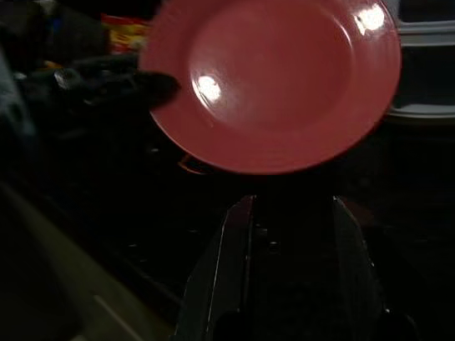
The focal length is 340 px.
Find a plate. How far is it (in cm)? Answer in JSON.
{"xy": [280, 51], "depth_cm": 29.0}
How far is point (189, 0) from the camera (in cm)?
30.3
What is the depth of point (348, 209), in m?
0.097
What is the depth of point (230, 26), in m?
0.303
